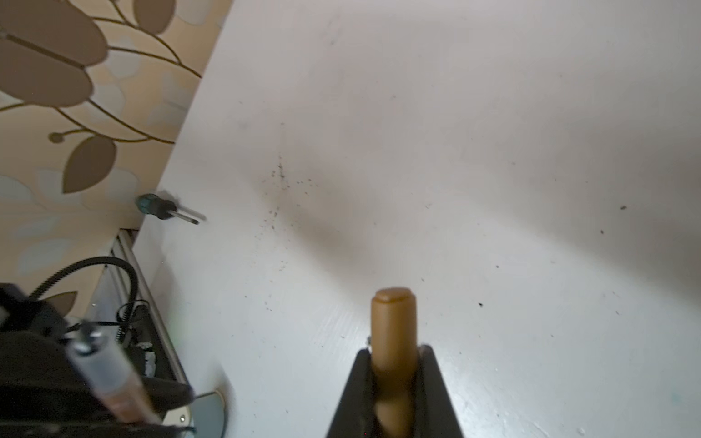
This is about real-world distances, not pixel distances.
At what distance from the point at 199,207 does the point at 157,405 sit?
1.174 feet

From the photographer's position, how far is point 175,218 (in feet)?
1.769

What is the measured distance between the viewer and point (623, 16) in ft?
0.541

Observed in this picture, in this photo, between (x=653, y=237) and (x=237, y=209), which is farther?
(x=237, y=209)

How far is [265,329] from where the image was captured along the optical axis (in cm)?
34.9

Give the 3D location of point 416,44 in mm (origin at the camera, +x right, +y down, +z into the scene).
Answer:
(63, -155, 271)

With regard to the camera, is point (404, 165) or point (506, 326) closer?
point (506, 326)

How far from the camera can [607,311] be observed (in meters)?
0.158

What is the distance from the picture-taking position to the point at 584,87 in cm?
17.6

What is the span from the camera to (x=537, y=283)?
182mm

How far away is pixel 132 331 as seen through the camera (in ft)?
1.707

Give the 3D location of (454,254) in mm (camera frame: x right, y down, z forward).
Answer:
(79, 24, 221)

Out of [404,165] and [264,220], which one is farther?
[264,220]

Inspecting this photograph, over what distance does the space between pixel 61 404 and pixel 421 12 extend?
34.9 cm

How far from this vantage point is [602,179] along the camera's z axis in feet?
0.540

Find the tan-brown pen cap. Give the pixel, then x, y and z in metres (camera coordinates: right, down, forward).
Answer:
(393,323), at (0.012, 0.025, 0.081)

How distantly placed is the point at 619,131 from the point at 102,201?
0.785m

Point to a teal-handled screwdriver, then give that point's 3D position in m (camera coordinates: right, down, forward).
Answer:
(164, 208), at (-0.289, -0.018, 0.531)

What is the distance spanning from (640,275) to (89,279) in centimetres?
85.5
